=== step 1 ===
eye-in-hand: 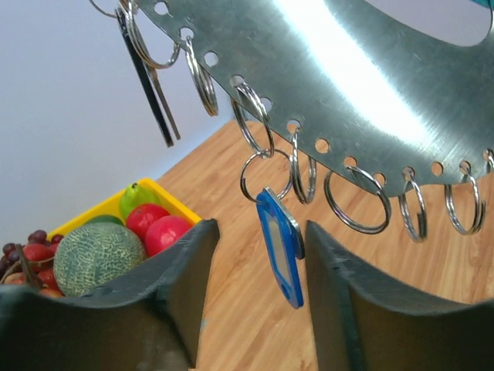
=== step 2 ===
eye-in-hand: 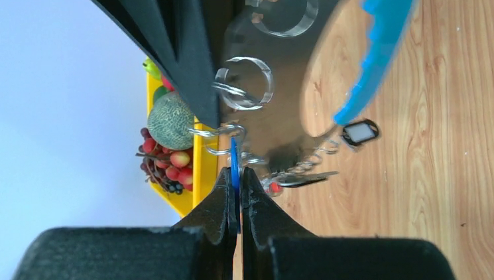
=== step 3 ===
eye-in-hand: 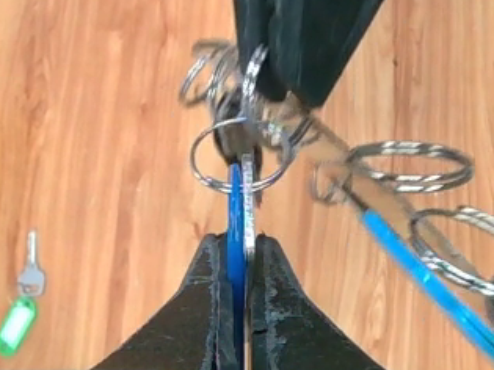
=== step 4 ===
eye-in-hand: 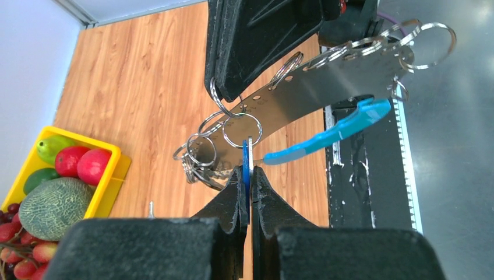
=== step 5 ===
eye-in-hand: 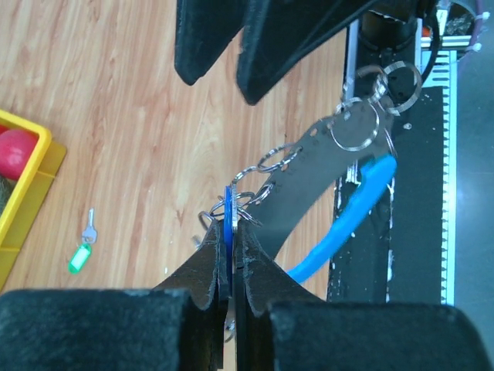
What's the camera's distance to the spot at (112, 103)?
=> That's 0.526 m.
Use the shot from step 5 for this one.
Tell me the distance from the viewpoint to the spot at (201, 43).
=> It's 0.150 m away.
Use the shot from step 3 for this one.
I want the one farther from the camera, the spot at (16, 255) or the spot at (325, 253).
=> The spot at (16, 255), it's more distant.
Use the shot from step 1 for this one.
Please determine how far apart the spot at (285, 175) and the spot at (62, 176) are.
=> It's about 0.426 m.
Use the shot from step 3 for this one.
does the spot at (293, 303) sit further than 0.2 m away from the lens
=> no
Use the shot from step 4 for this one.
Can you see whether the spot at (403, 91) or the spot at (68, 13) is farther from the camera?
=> The spot at (68, 13) is further.
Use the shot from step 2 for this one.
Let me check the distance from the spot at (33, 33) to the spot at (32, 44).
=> The distance is about 0.026 m.
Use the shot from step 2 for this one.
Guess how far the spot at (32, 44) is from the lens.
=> Approximately 0.613 m.
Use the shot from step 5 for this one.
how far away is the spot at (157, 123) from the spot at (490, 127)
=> Looks like 0.430 m.
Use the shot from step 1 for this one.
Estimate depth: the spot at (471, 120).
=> Somewhere near 0.100 m.
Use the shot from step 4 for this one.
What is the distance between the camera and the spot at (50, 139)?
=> Estimated at 0.552 m.
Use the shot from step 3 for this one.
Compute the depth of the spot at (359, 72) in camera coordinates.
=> It's 0.471 m away.
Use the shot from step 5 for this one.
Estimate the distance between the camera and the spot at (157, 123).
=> 0.498 m.
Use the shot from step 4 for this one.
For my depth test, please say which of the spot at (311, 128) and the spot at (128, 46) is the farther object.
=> My answer is the spot at (128, 46).
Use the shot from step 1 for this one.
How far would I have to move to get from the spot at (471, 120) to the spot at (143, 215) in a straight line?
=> It's about 0.512 m.
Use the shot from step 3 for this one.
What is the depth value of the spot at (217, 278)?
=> Somewhere near 0.118 m.
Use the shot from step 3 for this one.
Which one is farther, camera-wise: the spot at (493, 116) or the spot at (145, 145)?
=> The spot at (145, 145), I'd say.
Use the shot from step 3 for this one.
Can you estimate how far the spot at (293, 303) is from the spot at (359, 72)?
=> 0.383 m
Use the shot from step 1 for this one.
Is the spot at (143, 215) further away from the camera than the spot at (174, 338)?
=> yes
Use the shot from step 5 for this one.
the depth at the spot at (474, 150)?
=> It's roughly 0.392 m from the lens.
